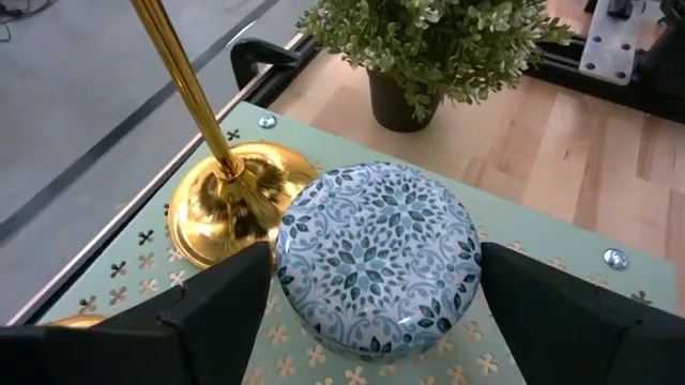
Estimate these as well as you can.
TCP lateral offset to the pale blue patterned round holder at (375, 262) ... Left by 0.2 cm
